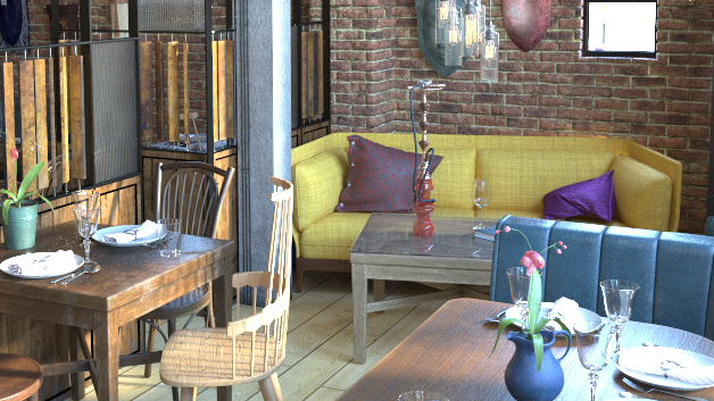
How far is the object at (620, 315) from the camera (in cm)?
263.1
